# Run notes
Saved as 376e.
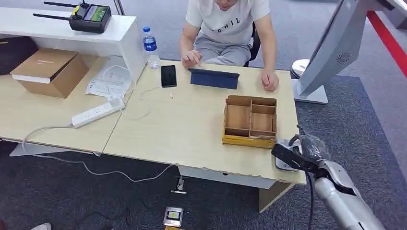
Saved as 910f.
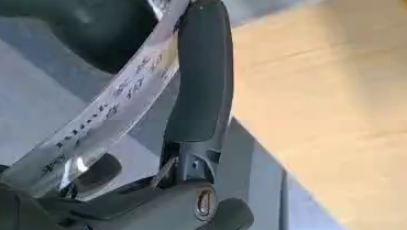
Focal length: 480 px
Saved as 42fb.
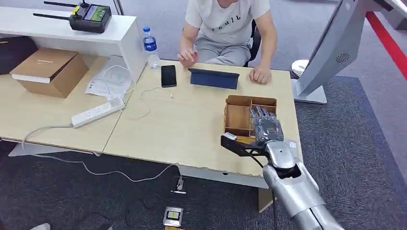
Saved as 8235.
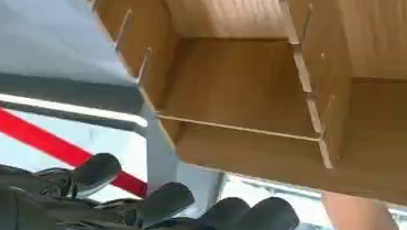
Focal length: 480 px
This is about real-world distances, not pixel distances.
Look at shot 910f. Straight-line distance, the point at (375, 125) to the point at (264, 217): 111.1 cm.
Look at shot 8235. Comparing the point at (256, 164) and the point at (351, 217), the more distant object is the point at (351, 217).
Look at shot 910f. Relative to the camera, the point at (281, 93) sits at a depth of 27.7 cm.
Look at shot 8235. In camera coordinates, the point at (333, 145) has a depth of 23.4 cm.
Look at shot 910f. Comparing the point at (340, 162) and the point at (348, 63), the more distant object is the point at (340, 162).
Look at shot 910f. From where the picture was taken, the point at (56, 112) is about 191.1 cm away.
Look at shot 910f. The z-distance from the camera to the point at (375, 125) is 29.7 cm.
